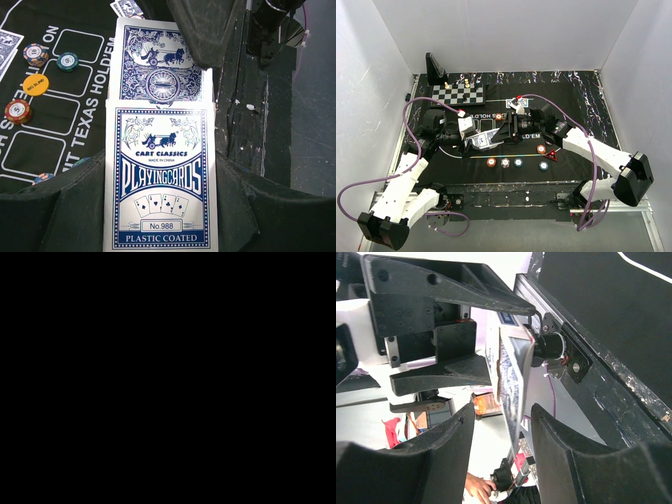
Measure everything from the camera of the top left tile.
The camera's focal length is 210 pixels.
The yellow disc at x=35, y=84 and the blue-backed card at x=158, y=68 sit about 36 cm from each other.
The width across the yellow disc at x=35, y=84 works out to 5 cm.
